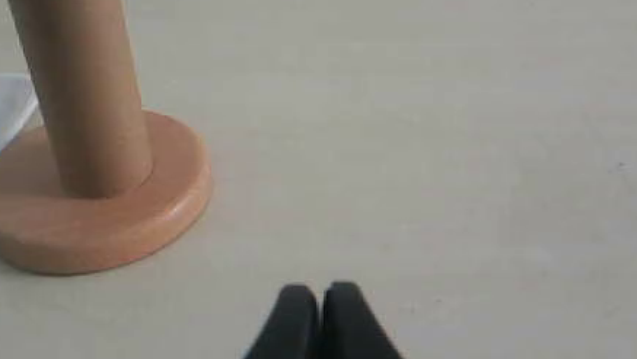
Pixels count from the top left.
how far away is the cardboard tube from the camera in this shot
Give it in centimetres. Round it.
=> 33 centimeters
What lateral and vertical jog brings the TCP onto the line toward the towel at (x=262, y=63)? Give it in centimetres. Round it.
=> No towel in view
